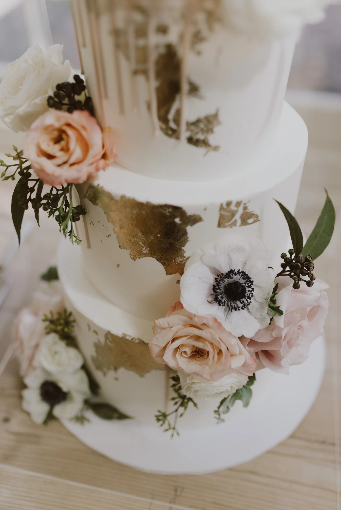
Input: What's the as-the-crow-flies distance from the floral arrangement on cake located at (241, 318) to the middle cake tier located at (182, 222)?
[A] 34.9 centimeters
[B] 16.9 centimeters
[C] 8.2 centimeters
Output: [C]
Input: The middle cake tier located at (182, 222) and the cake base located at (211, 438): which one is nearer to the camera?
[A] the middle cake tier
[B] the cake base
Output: [A]
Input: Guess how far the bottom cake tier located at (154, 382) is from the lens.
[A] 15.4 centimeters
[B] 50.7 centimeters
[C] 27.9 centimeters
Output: [B]
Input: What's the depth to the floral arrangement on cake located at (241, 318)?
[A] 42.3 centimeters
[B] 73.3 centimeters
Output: [A]
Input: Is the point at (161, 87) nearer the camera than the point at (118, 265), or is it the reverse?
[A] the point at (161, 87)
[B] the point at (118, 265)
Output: [A]
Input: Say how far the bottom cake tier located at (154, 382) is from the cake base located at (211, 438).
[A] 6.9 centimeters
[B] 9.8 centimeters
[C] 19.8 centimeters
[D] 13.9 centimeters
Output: [B]
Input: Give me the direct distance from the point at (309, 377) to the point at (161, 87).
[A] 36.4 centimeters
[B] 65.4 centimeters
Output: [A]
